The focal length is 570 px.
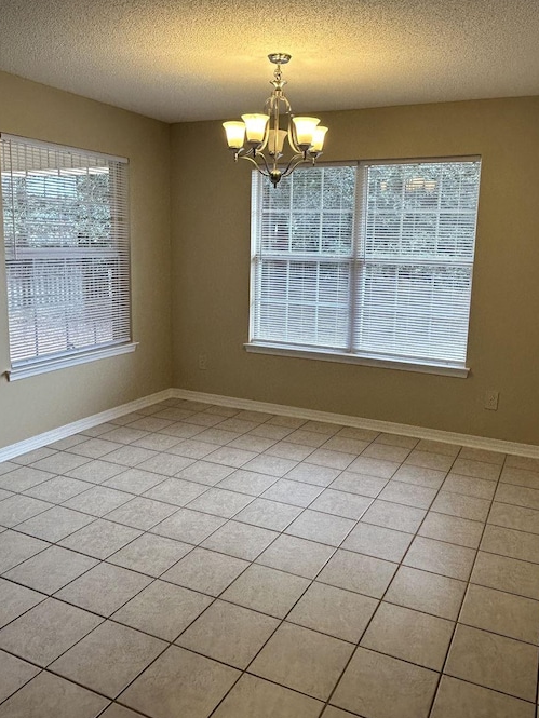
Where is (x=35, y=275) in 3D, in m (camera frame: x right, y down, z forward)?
(-1.53, -0.55, 3.80)

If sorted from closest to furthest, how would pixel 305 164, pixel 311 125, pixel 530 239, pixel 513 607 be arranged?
1. pixel 513 607
2. pixel 311 125
3. pixel 530 239
4. pixel 305 164

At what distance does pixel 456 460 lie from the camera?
3.81 meters

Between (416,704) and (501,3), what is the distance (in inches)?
100

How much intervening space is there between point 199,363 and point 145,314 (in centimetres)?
63

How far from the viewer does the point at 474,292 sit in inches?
153

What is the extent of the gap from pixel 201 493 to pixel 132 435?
3.73ft

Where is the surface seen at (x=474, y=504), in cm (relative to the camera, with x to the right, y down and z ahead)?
(114, 81, 318)

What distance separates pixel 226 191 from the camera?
183 inches

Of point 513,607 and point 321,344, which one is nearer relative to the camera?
point 513,607

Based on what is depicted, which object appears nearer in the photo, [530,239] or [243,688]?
[243,688]

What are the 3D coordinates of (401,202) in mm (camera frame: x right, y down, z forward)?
(952, -1132, 4068)

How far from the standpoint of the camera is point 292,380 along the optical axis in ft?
15.3

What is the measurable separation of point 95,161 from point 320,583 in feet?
10.7

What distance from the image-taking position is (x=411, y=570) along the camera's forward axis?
2.56m

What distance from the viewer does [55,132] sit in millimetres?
3789

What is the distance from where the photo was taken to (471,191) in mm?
3834

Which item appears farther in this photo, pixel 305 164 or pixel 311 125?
pixel 305 164

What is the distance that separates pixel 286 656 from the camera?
2.03m

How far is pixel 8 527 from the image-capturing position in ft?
9.47

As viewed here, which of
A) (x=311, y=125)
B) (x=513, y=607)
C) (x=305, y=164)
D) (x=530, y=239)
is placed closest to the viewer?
(x=513, y=607)

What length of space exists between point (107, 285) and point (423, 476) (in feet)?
8.80

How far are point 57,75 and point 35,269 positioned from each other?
120cm
